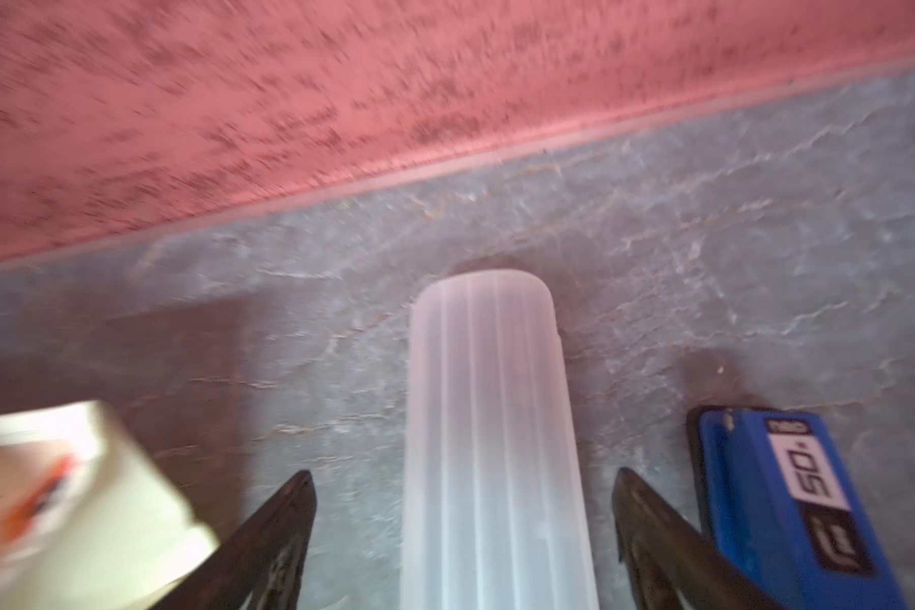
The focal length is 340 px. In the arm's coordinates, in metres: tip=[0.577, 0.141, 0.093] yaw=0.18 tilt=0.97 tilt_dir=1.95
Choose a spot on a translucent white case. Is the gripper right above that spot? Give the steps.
Translucent white case: pixel (483, 423)
Going straight down, the gripper lands at: (496, 492)
Offset right in the picture ~ -0.004 m
Offset up in the picture ~ 0.026 m
Picture right, in the arm's axes = (cos(yaw), sin(yaw)) = (cos(0.18), sin(0.18)) = (0.984, 0.179)
Picture up, in the arm's axes = (-sin(yaw), cos(yaw)) = (-0.179, 0.984)
Move = offset right * picture right + offset up * picture up = -0.004 * (0.984, 0.179) + 0.026 * (-0.179, 0.984) = (-0.009, 0.025) m
New position = tip + move = (0.577, 0.141) + (-0.009, 0.025) = (0.568, 0.166) m
Distance to move = sqrt((-0.009)**2 + 0.025**2) = 0.027 m
Lined up (within 0.02 m)? 0.027 >= 0.02, so no
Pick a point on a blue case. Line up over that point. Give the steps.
Blue case: pixel (791, 503)
Going straight down, the gripper lands at: (496, 492)
Offset right in the picture ~ 0.094 m
Offset up in the picture ~ -0.001 m
Picture right, in the arm's axes = (cos(yaw), sin(yaw)) = (cos(0.18), sin(0.18)) = (0.984, 0.179)
Picture up, in the arm's axes = (-sin(yaw), cos(yaw)) = (-0.179, 0.984)
Move = offset right * picture right + offset up * picture up = 0.094 * (0.984, 0.179) + (-0.001) * (-0.179, 0.984) = (0.093, 0.016) m
New position = tip + move = (0.577, 0.141) + (0.093, 0.016) = (0.670, 0.157) m
Distance to move = sqrt(0.093**2 + 0.016**2) = 0.094 m
Lined up before the move (within 0.02 m)? 0.094 >= 0.02, so no
